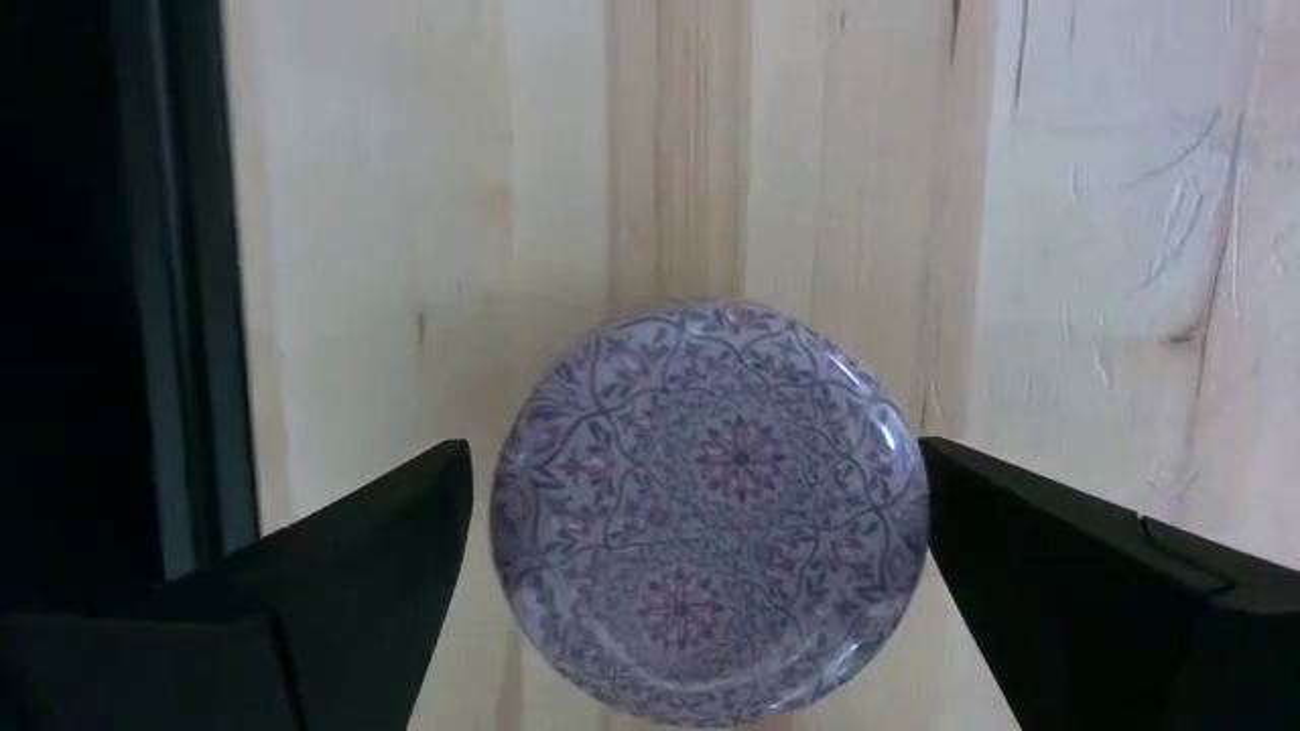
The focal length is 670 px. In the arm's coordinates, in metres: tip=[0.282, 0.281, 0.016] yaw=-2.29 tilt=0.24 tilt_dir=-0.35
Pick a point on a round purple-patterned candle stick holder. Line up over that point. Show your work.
Round purple-patterned candle stick holder: pixel (699, 506)
Spot straight below the gripper: (712, 474)
Error right in the picture ≈ -0.002 m
Error up in the picture ≈ 0.001 m
Picture right, in the arm's axes = (cos(yaw), sin(yaw)) = (cos(-2.29), sin(-2.29)) = (-0.659, -0.752)
Picture up, in the arm's axes = (-sin(yaw), cos(yaw)) = (0.752, -0.659)
Move = error right × picture right + error up × picture up = -0.002 × (-0.659, -0.752) + 0.001 × (0.752, -0.659) = (0.002, 0.001) m
New position = tip + move = (0.282, 0.281) + (0.002, 0.001) = (0.284, 0.282) m
Length of the move = √(0.002² + 0.001²) = 0.002 m
Lined up before the move (within 0.02 m)? 0.002 < 0.02, so yes
